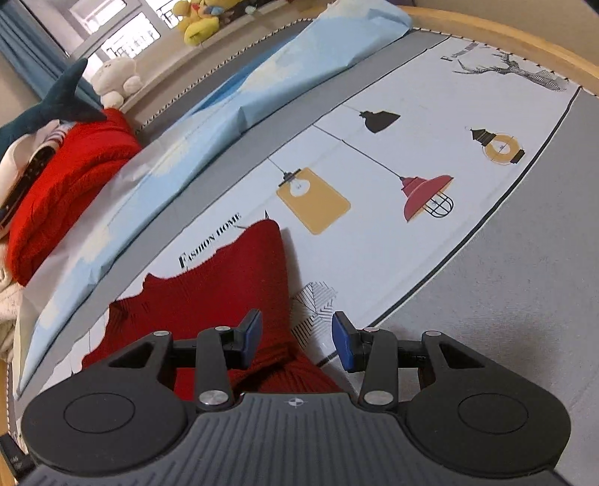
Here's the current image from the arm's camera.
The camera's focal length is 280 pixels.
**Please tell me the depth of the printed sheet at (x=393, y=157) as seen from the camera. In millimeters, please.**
339 millimeters

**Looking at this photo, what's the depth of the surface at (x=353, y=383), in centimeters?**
22.6 centimeters

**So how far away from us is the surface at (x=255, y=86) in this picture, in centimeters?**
55.6 centimeters

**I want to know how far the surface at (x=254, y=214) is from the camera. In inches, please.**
15.7 inches

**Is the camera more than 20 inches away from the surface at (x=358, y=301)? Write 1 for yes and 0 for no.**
0

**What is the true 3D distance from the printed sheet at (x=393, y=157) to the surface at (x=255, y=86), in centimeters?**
39.9 centimeters

